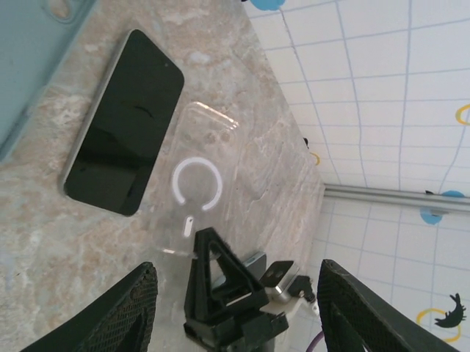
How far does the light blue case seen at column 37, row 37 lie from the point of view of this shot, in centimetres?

Around 17.8 cm.

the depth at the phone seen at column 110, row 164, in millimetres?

Around 225 mm.

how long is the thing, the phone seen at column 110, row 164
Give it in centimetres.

Around 14.4 cm.

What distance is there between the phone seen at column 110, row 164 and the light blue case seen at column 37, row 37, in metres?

Around 0.095 m.

